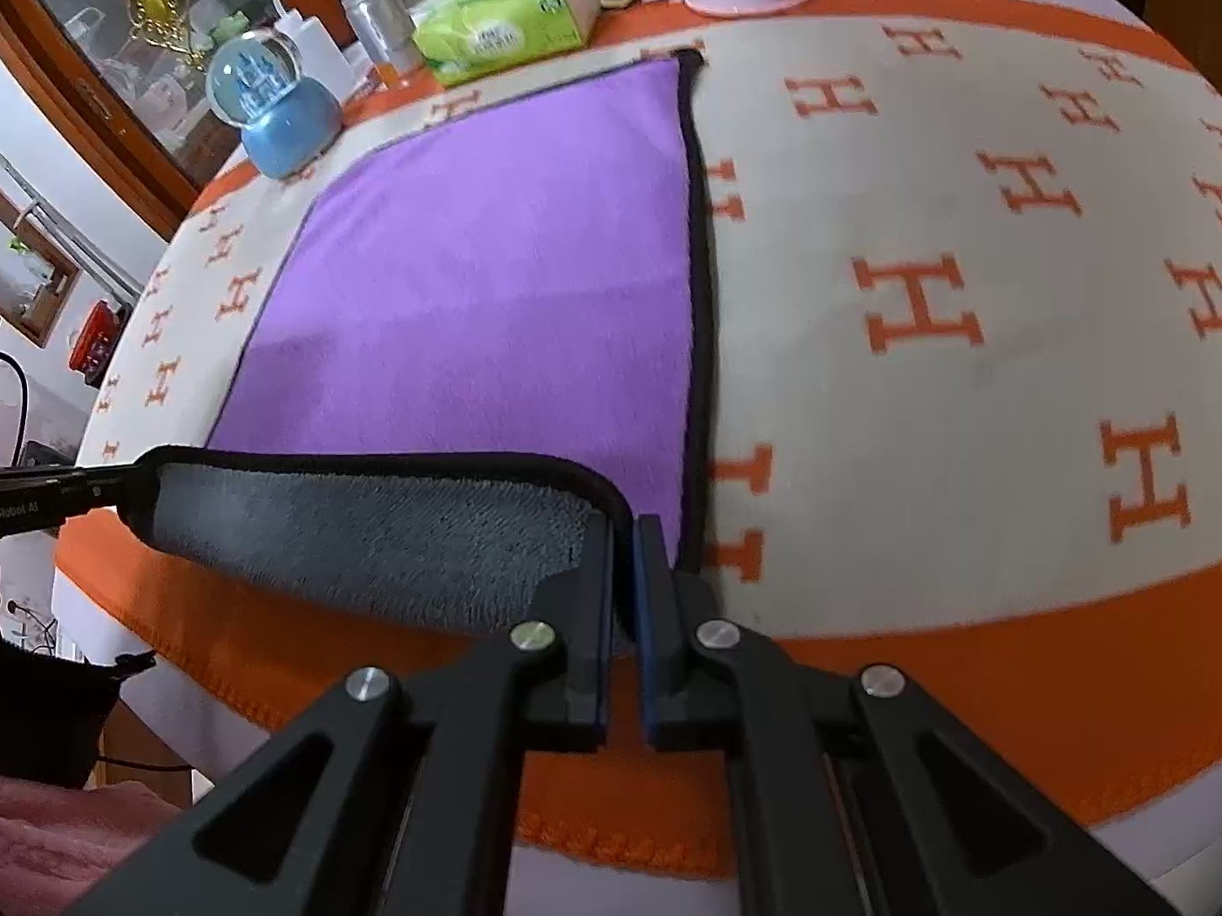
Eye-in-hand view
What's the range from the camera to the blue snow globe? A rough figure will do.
341 mm
